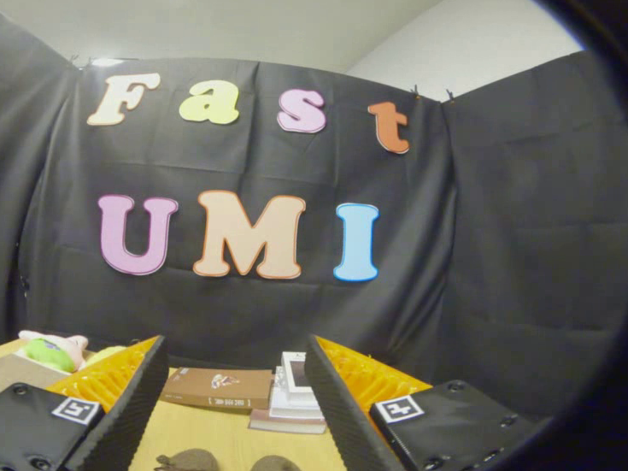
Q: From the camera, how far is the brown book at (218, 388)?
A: Roughly 52.6 centimetres
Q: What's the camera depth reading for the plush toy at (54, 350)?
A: Roughly 40.2 centimetres
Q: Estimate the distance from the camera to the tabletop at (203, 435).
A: Roughly 38.4 centimetres
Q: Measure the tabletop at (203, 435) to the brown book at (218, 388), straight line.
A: Roughly 15.1 centimetres
